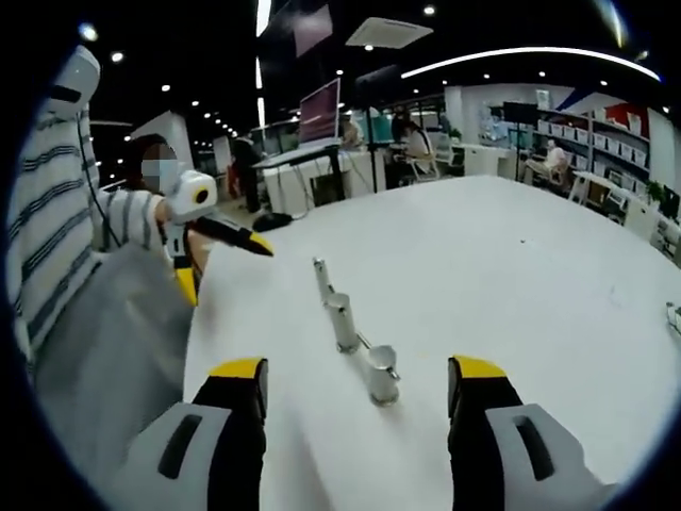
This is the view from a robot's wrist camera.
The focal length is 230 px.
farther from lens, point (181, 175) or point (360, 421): point (181, 175)
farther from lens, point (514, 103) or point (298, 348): point (514, 103)
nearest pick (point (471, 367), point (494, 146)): point (471, 367)
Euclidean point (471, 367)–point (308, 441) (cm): 14.4
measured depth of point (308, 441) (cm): 13.8
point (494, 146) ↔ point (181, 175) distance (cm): 493.2
